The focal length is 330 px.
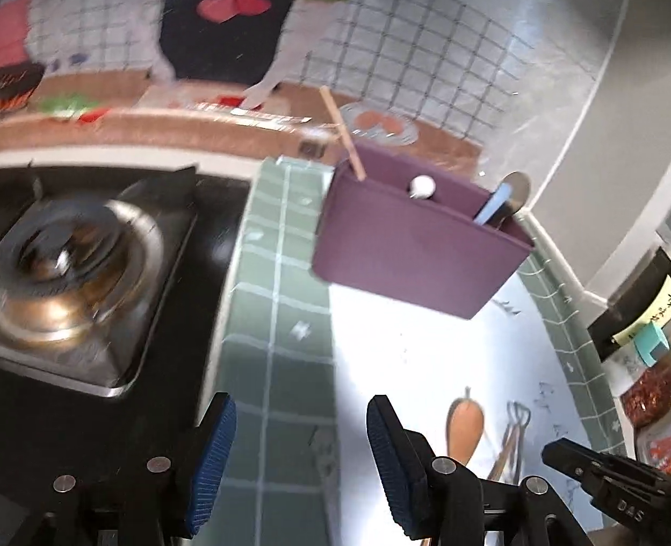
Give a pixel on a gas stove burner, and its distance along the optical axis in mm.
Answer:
(57, 284), 166 mm

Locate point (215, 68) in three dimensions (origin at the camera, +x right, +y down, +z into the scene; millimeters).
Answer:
(-145, -273, 353)

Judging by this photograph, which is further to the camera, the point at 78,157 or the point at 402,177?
the point at 78,157

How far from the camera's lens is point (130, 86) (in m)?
0.342

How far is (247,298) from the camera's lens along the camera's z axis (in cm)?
24.7

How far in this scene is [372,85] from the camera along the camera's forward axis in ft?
1.276

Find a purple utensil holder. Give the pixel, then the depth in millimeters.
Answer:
(411,241), 260 millimeters

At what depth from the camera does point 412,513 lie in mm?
60

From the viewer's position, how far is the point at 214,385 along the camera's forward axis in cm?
18.8

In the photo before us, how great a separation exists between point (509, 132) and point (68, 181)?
24.12 inches

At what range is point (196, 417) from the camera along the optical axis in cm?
17.0

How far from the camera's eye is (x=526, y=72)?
1.186 ft

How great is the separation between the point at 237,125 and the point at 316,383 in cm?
35.4

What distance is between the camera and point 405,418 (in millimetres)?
219

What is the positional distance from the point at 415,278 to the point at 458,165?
0.279m

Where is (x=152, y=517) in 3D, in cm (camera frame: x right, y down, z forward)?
(-3.6, 4.8, 4.5)

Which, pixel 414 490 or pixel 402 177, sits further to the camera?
pixel 402 177

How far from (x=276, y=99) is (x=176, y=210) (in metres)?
0.216

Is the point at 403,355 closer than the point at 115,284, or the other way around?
the point at 115,284

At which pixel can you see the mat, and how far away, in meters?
[277,360], 0.220 meters
